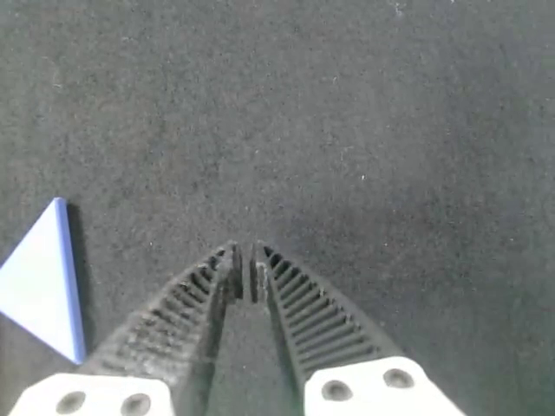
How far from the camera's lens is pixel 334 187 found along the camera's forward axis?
0.559 feet

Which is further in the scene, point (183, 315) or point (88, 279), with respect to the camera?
point (88, 279)

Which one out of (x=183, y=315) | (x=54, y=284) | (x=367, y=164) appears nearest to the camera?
(x=183, y=315)

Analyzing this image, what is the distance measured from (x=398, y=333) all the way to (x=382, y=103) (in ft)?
0.326

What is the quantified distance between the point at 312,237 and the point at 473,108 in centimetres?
9.4

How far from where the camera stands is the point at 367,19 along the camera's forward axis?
0.185m

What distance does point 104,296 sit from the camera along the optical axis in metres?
0.160

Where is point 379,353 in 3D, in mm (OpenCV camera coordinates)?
(23, 32, 85)

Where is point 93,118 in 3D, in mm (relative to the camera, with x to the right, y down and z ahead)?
(-78, -36, 172)

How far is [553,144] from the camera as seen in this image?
17.7 centimetres

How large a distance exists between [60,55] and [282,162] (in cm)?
11.0

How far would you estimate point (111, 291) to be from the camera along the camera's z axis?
16.0 centimetres

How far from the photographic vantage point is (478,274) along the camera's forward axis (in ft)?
0.546

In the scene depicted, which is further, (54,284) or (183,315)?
(54,284)

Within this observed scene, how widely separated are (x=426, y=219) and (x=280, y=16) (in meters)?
0.113

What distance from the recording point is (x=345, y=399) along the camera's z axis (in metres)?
0.073

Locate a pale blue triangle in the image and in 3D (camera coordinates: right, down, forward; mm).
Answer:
(38, 281), at (-90, 31, 152)

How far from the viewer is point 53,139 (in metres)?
0.170
